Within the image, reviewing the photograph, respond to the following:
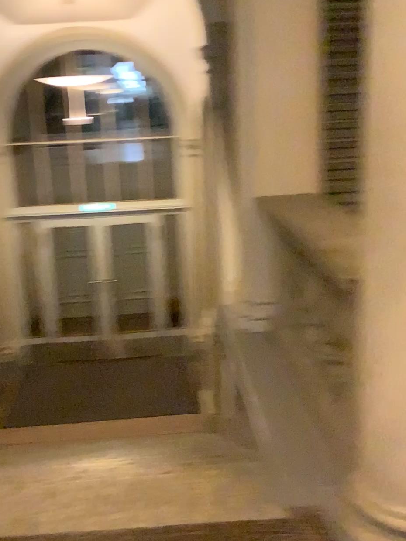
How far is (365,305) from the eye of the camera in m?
2.07

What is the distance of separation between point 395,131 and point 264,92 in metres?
2.46

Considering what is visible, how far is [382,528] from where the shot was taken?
2.20m

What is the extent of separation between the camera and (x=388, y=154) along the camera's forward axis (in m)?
1.93

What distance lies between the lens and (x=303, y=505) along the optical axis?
253 centimetres

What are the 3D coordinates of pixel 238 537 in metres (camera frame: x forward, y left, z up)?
(2.41, -0.12, -0.91)

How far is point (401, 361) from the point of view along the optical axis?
6.75ft

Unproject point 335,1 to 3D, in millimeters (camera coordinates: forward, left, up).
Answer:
(1994, -383, 776)

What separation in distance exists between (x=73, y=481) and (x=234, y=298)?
2091 mm

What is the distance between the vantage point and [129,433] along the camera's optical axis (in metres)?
4.58

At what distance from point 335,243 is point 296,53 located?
220cm

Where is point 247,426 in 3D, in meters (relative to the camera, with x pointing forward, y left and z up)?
(3.50, -0.22, -0.78)

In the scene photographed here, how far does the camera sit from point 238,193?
175 inches

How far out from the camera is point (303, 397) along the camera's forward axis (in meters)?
3.13

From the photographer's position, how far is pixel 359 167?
6.53 ft
